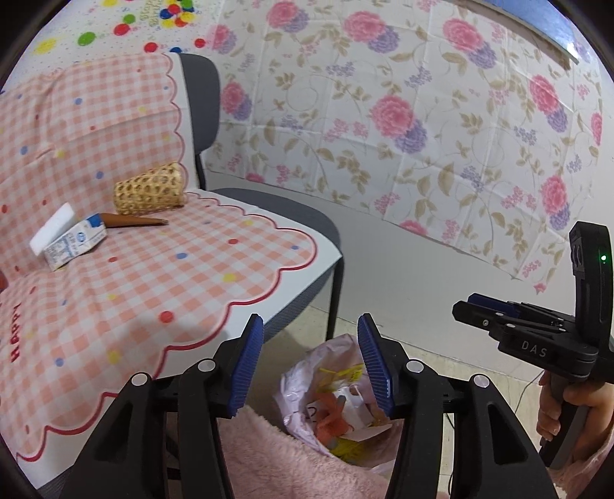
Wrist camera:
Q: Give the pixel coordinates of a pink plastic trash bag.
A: [296, 380]
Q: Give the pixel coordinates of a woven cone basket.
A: [148, 190]
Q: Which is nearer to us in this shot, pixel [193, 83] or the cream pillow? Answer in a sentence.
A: The camera can't see the cream pillow from here.
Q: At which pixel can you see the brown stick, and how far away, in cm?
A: [134, 221], 30.9cm
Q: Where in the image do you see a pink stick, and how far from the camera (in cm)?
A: I'd need a view that shows the pink stick, and this one doesn't.
